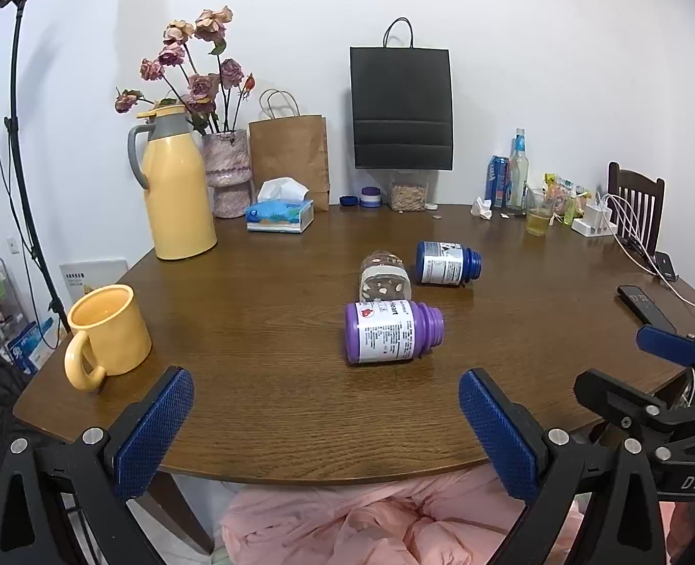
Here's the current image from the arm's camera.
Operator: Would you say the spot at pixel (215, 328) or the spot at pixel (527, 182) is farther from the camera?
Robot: spot at pixel (527, 182)
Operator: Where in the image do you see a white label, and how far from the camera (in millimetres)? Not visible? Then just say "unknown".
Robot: (390, 331), 300 mm
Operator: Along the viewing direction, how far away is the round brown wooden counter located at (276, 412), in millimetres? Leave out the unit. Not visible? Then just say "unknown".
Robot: 271
